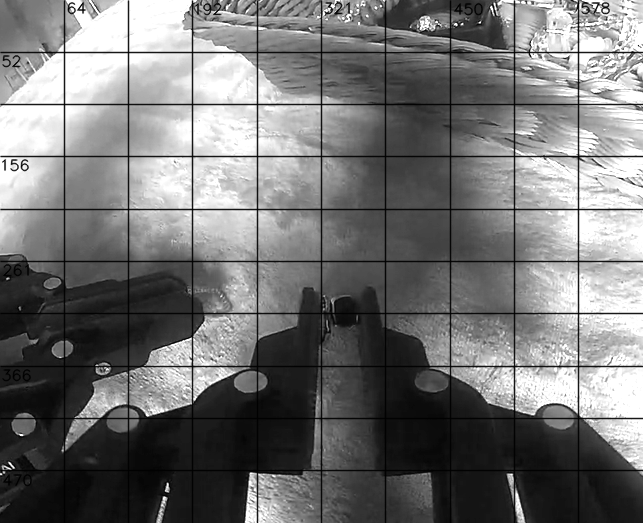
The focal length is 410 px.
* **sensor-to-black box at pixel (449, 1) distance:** 15.8cm
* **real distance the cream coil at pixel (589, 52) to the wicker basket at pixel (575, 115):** 9.3cm
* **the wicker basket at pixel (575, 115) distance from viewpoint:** 9.4cm
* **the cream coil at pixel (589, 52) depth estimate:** 14.5cm
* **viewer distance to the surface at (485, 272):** 13.3cm
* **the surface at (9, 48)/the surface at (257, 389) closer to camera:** the surface at (257, 389)
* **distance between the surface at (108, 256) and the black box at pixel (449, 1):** 20.0cm
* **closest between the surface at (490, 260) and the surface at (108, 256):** the surface at (490, 260)
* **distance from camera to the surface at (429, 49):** 11.4cm
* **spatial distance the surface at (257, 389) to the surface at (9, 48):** 162.8cm
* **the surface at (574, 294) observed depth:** 12.0cm
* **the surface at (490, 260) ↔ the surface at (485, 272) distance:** 0.5cm
